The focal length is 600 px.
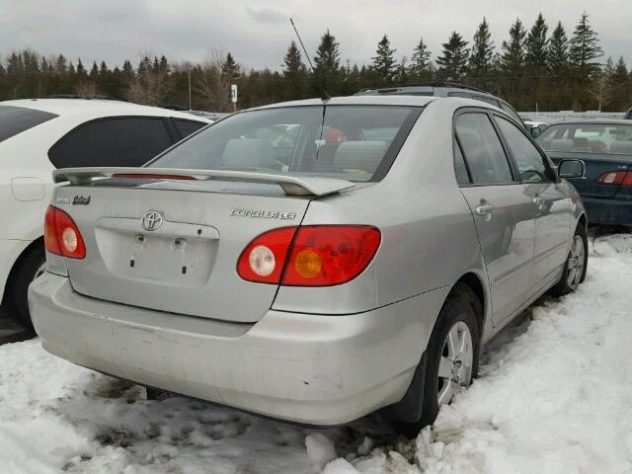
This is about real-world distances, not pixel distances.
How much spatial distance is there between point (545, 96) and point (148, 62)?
5107 centimetres

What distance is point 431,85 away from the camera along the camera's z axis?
862 cm

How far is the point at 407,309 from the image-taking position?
85.0 inches

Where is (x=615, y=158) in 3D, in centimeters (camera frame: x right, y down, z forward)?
(331, -87, 659)

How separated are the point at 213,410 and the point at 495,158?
6.60 ft

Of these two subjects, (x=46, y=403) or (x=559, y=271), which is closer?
(x=46, y=403)

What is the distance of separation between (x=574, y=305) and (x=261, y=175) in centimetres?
324

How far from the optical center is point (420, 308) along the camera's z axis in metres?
2.24

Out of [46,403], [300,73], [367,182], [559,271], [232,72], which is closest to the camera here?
[367,182]

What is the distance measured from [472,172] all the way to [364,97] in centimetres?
68

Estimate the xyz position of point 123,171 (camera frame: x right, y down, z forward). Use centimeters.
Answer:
(-76, -26, 235)

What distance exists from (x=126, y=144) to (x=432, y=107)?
2.54 metres

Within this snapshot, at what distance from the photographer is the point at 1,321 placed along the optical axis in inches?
163

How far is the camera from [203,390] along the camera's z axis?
6.78ft

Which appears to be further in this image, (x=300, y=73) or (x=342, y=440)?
(x=300, y=73)

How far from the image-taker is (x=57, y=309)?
2400 mm

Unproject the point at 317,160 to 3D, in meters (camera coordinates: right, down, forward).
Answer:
(0.01, -0.35, 2.70)

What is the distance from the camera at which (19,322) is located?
374 centimetres

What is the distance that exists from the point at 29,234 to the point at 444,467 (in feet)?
8.87

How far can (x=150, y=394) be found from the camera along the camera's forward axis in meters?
2.93

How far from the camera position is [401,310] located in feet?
6.97

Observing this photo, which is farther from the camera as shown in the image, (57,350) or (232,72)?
(232,72)

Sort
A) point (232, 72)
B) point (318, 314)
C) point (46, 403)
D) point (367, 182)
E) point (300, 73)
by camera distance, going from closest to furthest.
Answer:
point (318, 314), point (367, 182), point (46, 403), point (232, 72), point (300, 73)
